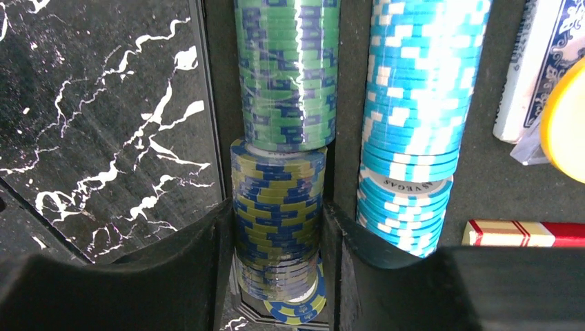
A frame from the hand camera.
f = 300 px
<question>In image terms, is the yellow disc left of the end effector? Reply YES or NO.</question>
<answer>NO</answer>
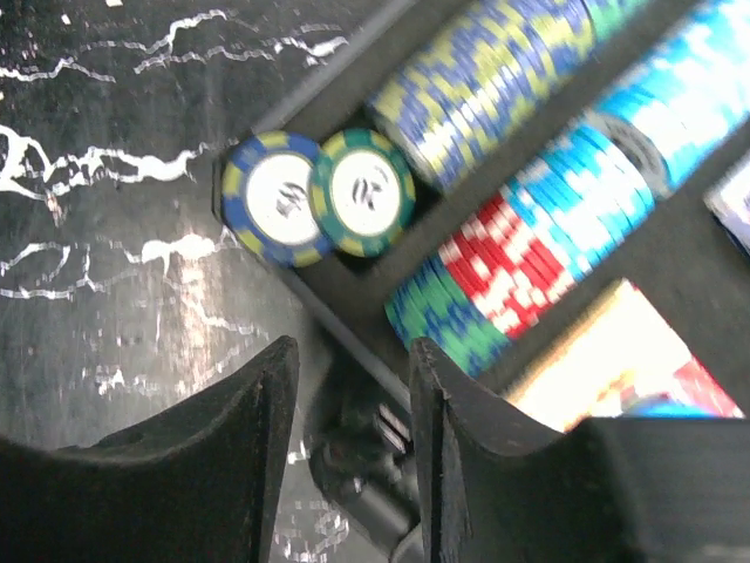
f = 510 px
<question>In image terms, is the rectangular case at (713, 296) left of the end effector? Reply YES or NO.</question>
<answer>NO</answer>
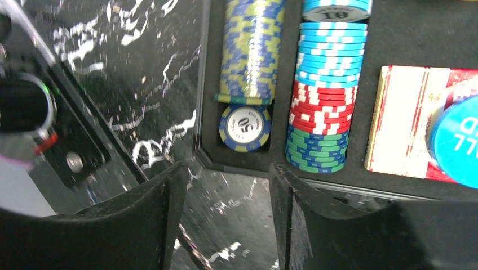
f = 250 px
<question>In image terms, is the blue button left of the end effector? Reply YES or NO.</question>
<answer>NO</answer>
